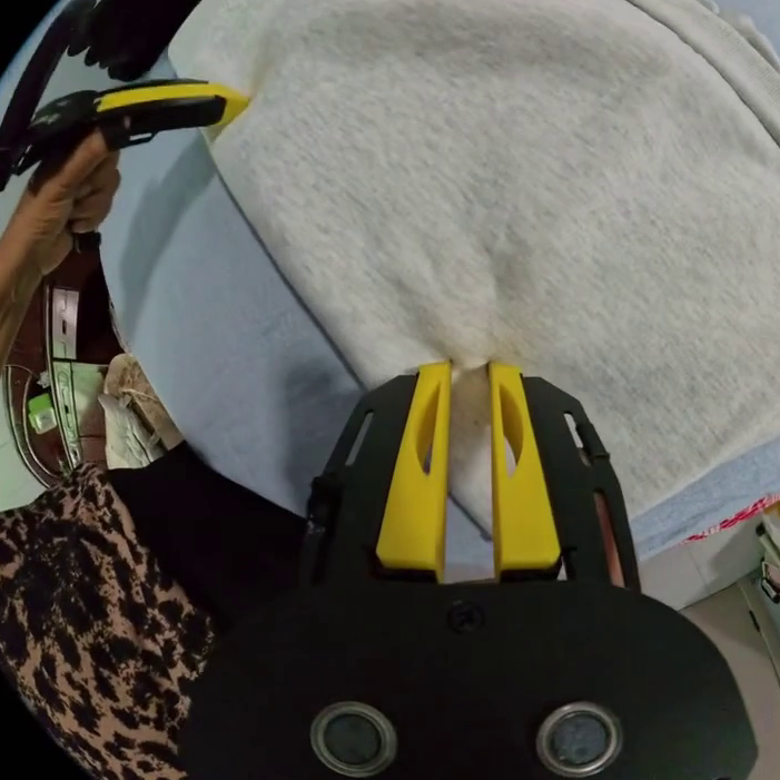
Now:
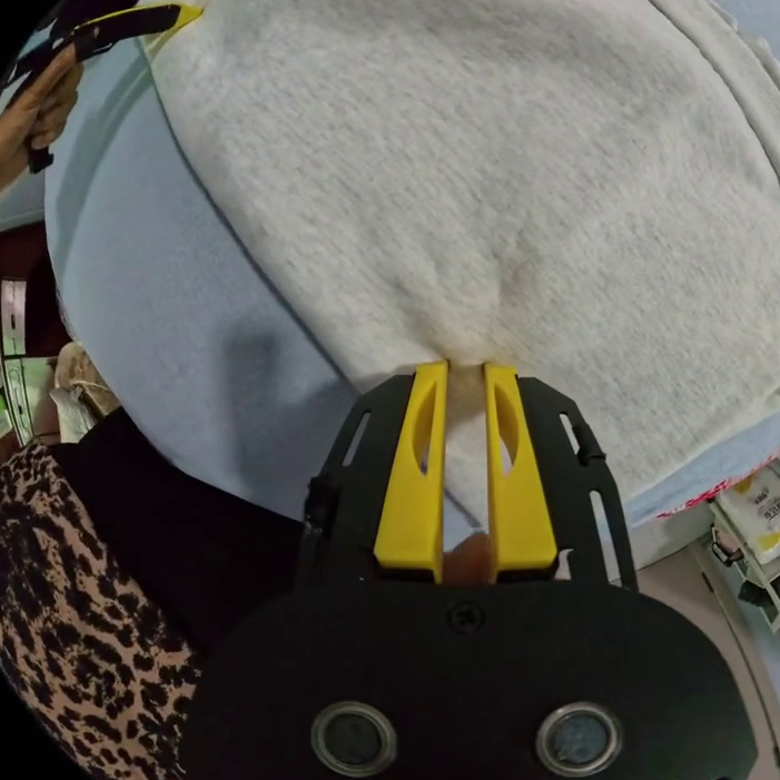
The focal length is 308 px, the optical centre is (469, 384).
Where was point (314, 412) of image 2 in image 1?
[332, 413]
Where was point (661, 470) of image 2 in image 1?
[680, 476]
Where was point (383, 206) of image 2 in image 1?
[385, 213]
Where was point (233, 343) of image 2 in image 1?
[264, 347]
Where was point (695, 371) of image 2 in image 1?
[713, 363]
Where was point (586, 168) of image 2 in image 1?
[570, 159]
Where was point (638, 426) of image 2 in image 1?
[650, 426]
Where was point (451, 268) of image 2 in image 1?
[447, 266]
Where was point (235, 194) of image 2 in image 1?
[262, 210]
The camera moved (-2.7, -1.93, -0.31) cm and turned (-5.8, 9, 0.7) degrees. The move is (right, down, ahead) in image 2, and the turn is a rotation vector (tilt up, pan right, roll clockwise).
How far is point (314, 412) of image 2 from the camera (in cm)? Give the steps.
Same point in image 1: (332, 413)
Lens distortion: too large to triangulate
Depth by eye ≈ 21.8 cm
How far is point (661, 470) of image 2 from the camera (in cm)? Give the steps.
Same point in image 1: (680, 476)
Lens distortion: too large to triangulate
Depth by eye ≈ 16.9 cm
